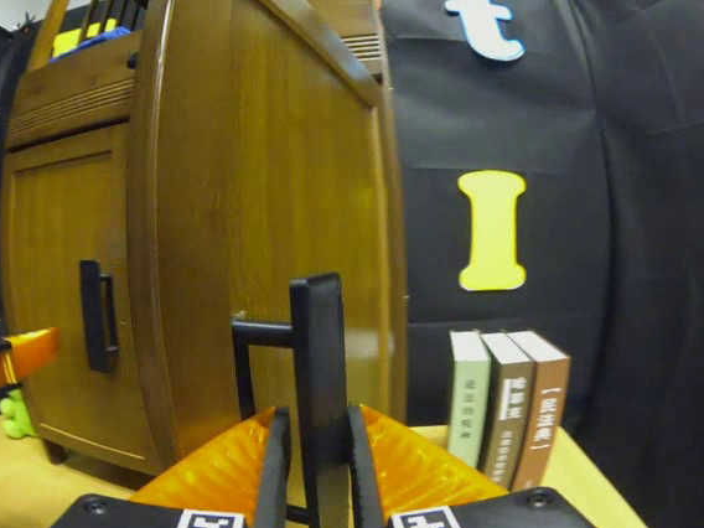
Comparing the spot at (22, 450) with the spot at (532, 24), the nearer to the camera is the spot at (22, 450).
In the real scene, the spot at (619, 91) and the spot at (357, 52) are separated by 88.4 cm, point to point.
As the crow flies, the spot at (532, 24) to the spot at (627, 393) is 118.9 cm.
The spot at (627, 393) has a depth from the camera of 80.5 cm.
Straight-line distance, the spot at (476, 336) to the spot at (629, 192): 65.8 cm.
